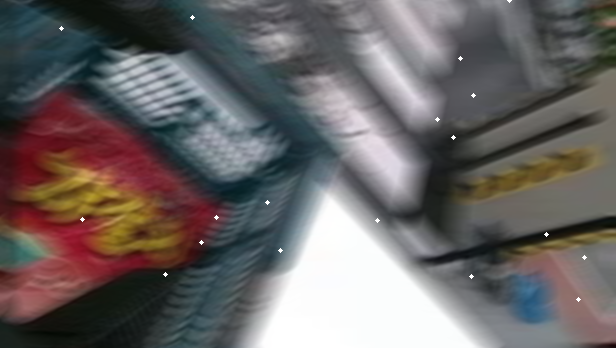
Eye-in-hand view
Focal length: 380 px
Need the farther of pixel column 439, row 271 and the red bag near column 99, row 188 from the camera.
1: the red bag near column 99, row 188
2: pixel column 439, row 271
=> 2
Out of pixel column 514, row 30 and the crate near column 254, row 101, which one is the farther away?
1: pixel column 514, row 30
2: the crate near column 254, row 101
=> 1
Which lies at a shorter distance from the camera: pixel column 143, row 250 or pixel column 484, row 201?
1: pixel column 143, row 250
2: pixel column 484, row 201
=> 1
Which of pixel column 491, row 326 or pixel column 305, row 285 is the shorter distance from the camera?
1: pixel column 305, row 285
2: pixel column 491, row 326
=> 1
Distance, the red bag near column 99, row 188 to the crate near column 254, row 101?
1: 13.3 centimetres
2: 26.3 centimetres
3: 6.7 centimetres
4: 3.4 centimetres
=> 1
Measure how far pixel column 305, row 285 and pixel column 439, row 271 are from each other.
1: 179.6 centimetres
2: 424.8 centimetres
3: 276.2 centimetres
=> 1
